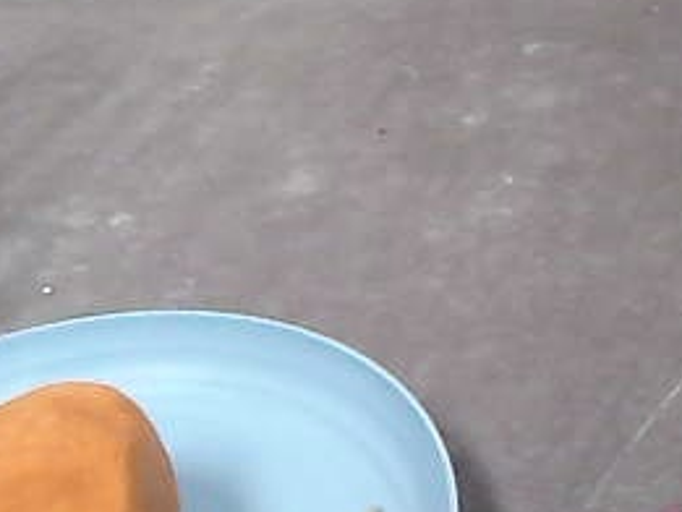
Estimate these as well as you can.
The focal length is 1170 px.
### From the viewpoint of this shot, is the point at <424, 155> under 100 centimeters away?
yes

### Camera distance of the point at <570, 50> in cm? Tell me briefly.
Approximately 58.0 centimeters.

### Which is at a greater distance from the camera, the point at <570, 448> or the point at <625, 74>? Tell me briefly.
Probably the point at <625, 74>.

### How far apart, point to point, are the point at <437, 333> and the point at <570, 50> in cm? Answer in a sentence.
They're about 24.6 centimeters apart.

### Tell me the distance between the camera and the point at <97, 225>. In cm, please. Answer in a sentence.
The depth is 48.3 centimeters.

